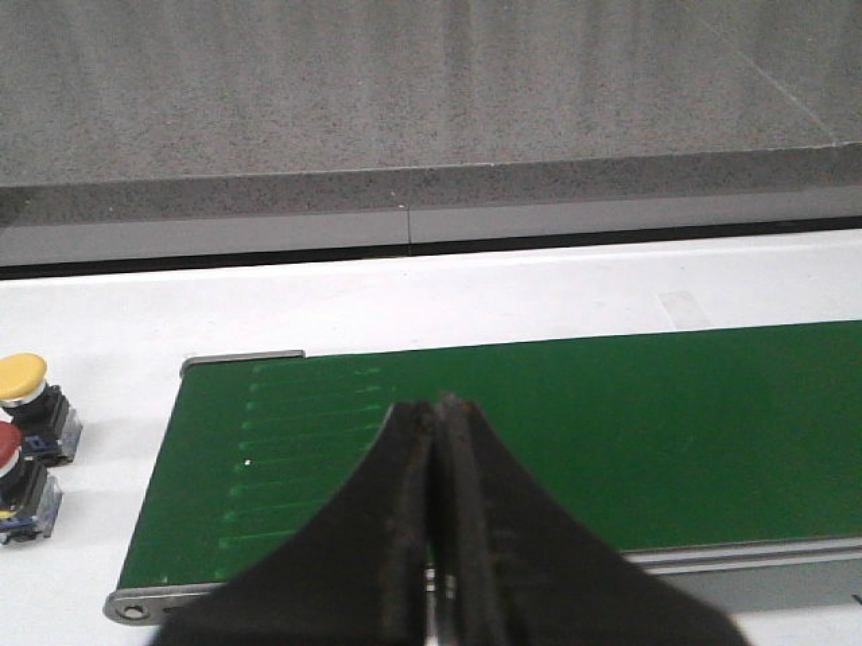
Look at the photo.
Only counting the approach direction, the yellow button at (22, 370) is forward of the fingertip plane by 282 millimeters.
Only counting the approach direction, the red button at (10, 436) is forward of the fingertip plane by 234 millimeters.
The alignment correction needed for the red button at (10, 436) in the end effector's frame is 236 millimeters left and 137 millimeters down.
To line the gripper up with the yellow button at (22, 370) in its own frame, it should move 252 millimeters left and 119 millimeters down.
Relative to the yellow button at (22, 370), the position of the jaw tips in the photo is lower.
